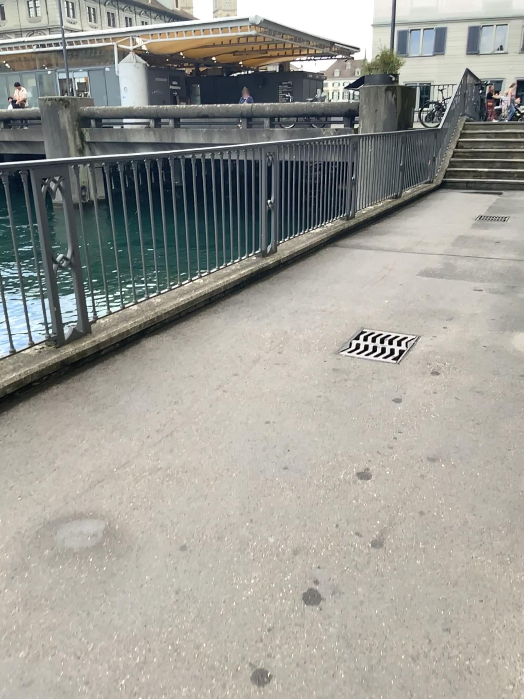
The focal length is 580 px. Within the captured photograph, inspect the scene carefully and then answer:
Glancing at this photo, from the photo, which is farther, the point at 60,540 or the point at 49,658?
the point at 60,540

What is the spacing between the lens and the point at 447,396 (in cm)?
300

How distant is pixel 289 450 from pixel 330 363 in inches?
40.8

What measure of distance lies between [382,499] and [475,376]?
4.39 ft

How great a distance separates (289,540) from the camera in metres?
1.96

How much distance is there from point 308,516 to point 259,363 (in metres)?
1.46

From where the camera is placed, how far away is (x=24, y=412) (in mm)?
2871

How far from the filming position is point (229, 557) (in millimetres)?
1891

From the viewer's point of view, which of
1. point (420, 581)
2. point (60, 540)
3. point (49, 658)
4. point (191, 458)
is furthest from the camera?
point (191, 458)

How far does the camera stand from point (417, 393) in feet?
9.99

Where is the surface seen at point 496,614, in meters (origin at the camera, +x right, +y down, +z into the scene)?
(0.67, 0.77, 1.65)

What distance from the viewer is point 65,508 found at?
7.01 feet

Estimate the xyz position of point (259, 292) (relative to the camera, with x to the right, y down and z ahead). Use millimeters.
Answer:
(-13, -415, 4871)

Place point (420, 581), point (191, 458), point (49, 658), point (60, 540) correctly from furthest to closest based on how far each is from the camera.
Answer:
1. point (191, 458)
2. point (60, 540)
3. point (420, 581)
4. point (49, 658)

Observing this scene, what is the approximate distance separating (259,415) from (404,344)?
1.34 m

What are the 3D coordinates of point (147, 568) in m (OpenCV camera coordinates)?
(-0.36, 0.72, 1.84)

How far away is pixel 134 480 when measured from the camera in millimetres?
2299

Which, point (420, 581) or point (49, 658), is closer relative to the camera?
point (49, 658)

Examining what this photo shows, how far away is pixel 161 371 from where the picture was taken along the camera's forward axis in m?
3.34

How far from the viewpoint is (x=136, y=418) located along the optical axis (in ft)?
9.20

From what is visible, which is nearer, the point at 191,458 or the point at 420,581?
the point at 420,581

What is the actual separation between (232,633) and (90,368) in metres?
2.10

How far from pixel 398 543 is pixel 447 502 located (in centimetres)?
32
